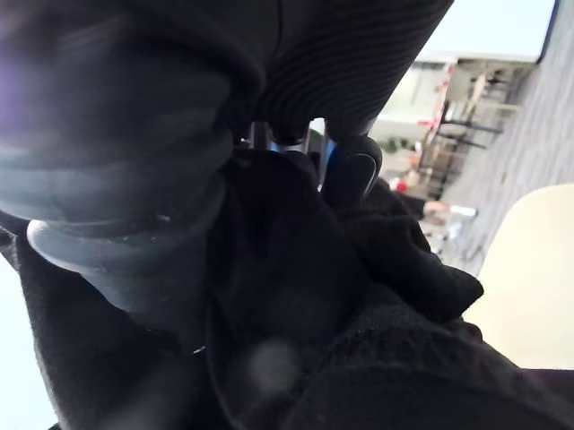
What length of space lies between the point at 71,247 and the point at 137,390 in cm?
4.2

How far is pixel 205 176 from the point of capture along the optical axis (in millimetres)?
60

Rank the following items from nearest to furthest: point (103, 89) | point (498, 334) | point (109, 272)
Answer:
point (103, 89), point (109, 272), point (498, 334)

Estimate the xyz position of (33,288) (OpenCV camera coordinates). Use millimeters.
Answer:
(-68, 17, 75)

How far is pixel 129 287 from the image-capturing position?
0.07 m

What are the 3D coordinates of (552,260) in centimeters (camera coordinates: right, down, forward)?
(37.3, 4.5, 36.5)

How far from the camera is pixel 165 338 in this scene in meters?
0.08

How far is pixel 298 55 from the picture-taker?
7.0cm

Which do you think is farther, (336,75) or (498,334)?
(498,334)

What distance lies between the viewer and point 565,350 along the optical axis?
1.088 feet

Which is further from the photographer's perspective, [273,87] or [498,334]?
[498,334]

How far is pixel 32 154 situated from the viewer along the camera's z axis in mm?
45

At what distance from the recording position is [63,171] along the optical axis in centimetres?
4.8

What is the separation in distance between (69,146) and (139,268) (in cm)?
3.0

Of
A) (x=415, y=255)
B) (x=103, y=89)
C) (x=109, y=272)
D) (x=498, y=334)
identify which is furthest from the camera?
(x=498, y=334)

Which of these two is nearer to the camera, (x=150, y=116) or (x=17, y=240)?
(x=150, y=116)

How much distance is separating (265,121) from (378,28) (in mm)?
41

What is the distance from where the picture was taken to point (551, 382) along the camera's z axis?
7.9cm

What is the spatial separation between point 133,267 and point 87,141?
0.03 metres

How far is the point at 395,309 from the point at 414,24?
0.237ft

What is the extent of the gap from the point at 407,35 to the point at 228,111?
0.163 feet

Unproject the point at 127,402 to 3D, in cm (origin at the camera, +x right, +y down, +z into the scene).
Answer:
(-4.0, 4.6, 7.2)

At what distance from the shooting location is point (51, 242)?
0.06 metres
